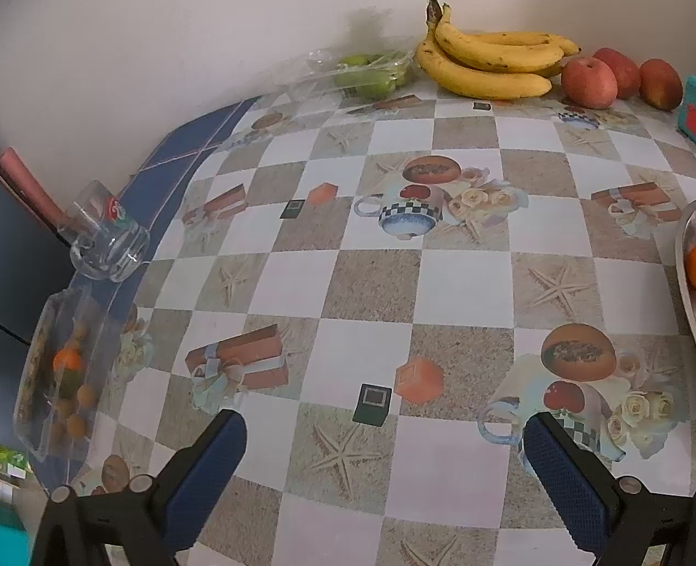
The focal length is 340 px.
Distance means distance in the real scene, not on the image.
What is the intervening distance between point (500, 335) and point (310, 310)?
13.6 cm

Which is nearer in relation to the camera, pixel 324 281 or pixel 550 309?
pixel 550 309

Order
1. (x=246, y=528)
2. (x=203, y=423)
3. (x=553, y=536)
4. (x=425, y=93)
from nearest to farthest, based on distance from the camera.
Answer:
(x=553, y=536) < (x=246, y=528) < (x=203, y=423) < (x=425, y=93)

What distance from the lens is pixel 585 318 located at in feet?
0.59

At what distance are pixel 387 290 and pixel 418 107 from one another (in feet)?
0.83

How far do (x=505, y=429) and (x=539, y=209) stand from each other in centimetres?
17.6

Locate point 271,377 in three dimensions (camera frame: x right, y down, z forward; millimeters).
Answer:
(-55, 66, 227)

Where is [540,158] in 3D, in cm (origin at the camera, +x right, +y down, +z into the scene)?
(17.7, -12.3, 26.3)

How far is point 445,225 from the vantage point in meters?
0.26

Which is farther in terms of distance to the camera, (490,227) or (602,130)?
(602,130)

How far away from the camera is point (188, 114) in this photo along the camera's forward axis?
609 mm

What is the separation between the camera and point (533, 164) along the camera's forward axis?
0.26 m

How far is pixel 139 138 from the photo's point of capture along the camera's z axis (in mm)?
676

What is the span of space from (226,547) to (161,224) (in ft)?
1.28

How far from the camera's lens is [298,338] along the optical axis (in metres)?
0.24

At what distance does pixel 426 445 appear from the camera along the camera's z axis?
0.17 metres

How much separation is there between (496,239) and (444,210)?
0.167 feet

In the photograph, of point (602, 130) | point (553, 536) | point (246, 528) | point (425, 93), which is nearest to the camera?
point (553, 536)

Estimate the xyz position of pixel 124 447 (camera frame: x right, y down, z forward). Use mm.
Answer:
(-215, 145, 235)

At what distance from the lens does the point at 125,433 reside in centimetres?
24.3

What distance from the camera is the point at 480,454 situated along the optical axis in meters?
0.16

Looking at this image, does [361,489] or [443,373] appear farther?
[443,373]

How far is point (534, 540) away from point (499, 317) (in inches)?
5.62
